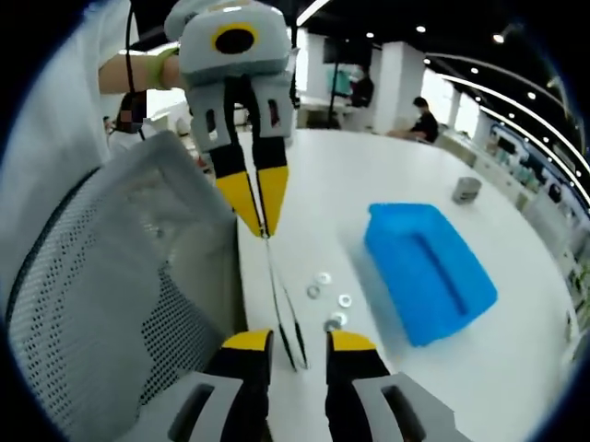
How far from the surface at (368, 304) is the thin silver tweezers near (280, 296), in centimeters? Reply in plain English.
The segment joining the thin silver tweezers near (280, 296) and the surface at (368, 304) has a length of 9.0 centimeters.
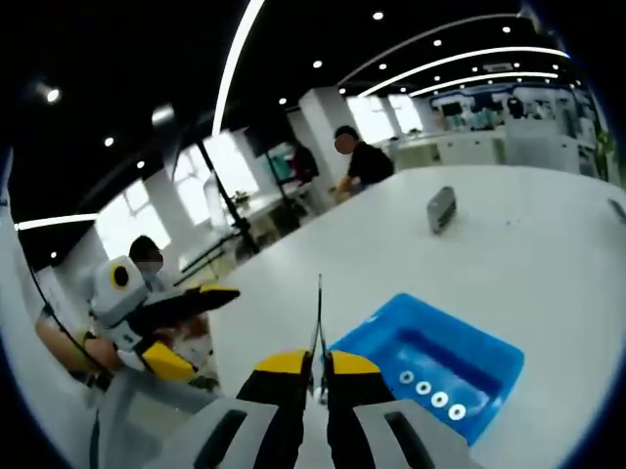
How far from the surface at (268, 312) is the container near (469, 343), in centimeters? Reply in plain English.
The segment joining the container near (469, 343) and the surface at (268, 312) has a length of 35.6 centimeters.
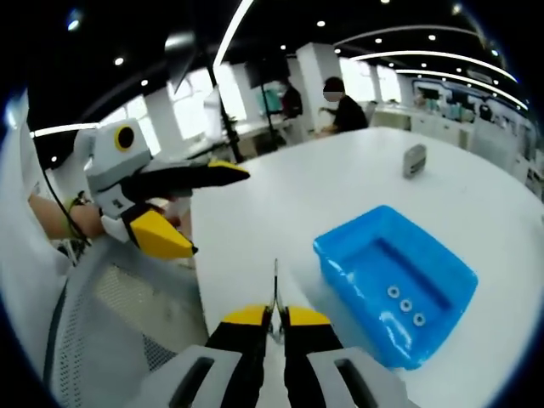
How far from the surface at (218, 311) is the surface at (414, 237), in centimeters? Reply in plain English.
The segment joining the surface at (414, 237) and the surface at (218, 311) has a length of 25.9 centimeters.
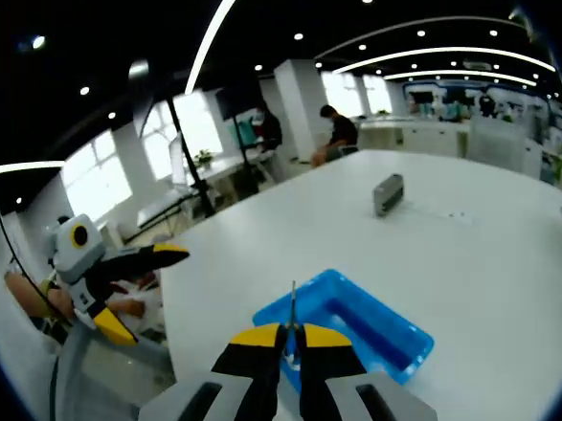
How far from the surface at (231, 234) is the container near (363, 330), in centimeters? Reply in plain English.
The segment joining the container near (363, 330) and the surface at (231, 234) has a length of 44.2 centimeters.
